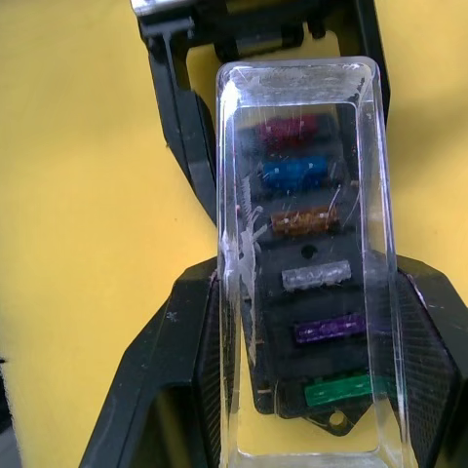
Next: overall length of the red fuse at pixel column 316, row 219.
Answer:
0.017 metres
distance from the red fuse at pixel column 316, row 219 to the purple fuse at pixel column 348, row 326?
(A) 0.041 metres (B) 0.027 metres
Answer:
B
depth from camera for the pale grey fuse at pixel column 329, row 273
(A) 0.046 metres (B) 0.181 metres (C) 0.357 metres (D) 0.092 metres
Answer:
D
